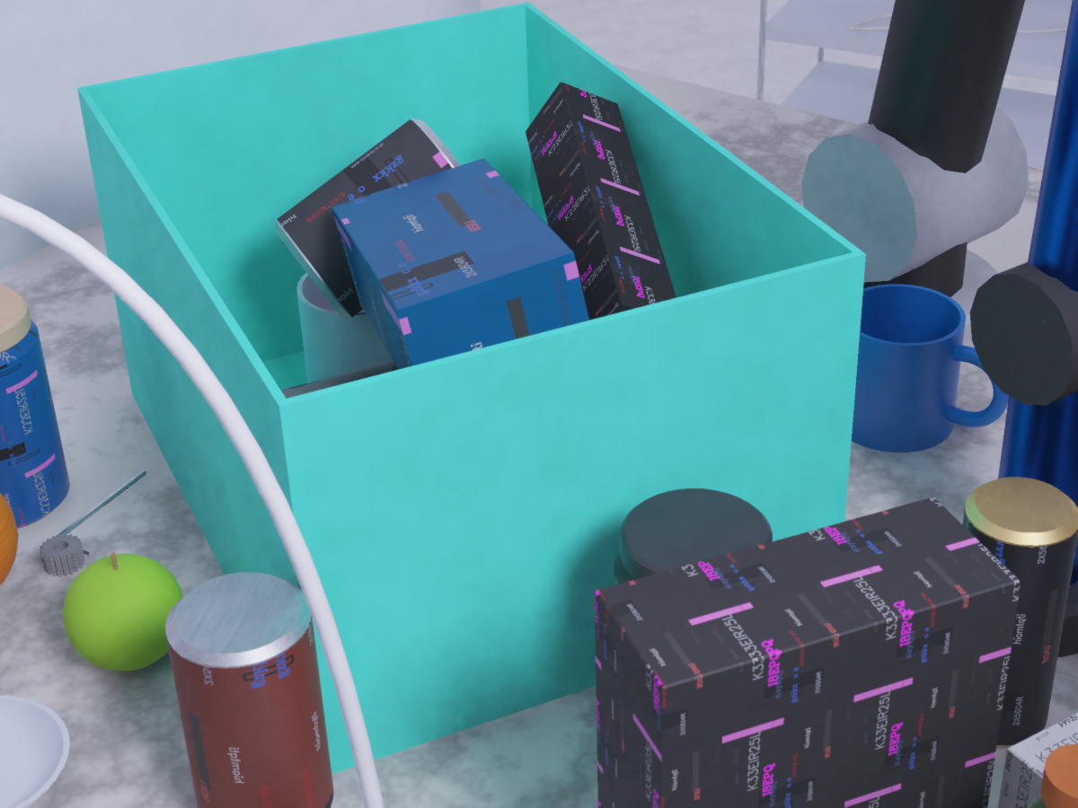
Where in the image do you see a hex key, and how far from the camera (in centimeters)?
[101, 506], 109.5 centimeters

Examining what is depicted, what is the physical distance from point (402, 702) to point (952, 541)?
1.015 feet

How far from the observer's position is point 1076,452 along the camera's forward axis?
0.902 metres

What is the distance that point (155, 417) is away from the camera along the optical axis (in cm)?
113.1

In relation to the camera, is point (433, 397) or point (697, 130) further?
point (697, 130)

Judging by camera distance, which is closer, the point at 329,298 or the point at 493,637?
the point at 493,637

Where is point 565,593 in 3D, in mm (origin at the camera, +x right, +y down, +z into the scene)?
(13, 96, 906)

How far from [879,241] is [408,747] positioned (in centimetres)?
47.6

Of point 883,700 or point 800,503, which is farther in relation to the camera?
point 800,503

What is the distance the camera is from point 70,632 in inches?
37.22

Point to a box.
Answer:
(597, 201)

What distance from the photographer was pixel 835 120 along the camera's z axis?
1547 mm

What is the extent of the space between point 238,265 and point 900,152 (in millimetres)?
436

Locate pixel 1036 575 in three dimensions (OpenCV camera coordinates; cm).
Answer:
(23.1, 8.0, 83.7)

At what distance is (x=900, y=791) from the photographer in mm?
729

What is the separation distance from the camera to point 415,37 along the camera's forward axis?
1161mm

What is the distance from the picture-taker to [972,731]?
0.728 metres

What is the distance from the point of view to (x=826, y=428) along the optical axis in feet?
3.043

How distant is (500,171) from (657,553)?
1.629 feet
